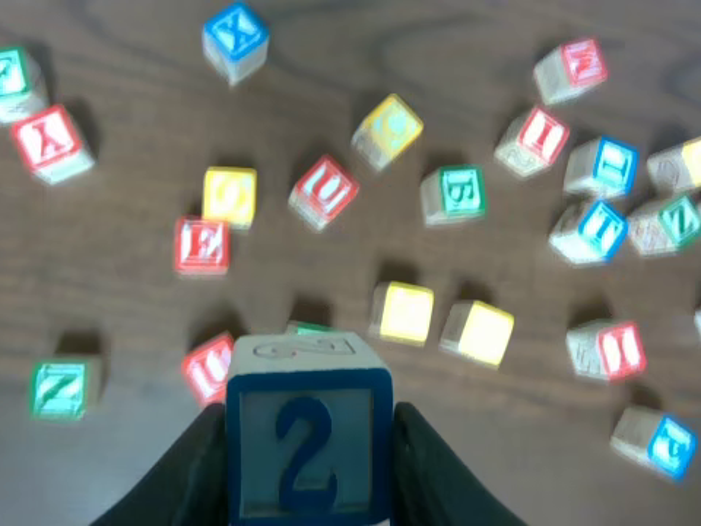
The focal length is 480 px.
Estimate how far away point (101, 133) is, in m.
0.300
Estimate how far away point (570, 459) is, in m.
0.328
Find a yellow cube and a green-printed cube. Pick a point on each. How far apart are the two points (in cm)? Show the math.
Yellow cube: pixel (228, 181), depth ~ 27.9 cm
Green-printed cube: pixel (679, 216), depth ~ 32.1 cm
Offset across the image ~ 30.2 cm
Depth offset = 32.1 - 27.9 = 4.2 cm
Total distance = sqrt(offset across the image**2 + depth offset**2) = sqrt(30.2**2 + 4.2**2) = 30.5 cm
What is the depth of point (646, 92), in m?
0.363
